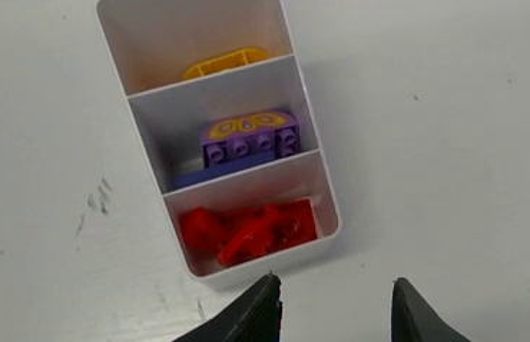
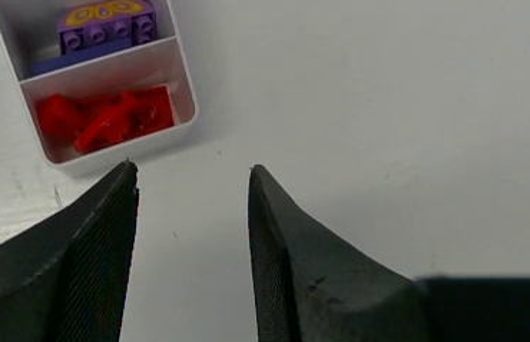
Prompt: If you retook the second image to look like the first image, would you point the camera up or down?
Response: up

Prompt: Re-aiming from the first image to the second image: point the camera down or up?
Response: down

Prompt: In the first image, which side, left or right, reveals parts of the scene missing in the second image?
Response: left

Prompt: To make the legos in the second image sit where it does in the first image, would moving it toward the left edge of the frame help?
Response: no

